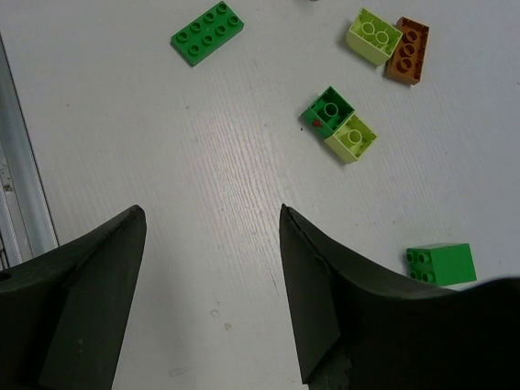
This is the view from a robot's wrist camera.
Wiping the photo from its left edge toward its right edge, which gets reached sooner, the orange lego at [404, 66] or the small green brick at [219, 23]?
The small green brick.
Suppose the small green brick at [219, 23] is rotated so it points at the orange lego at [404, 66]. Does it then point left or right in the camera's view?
Right.
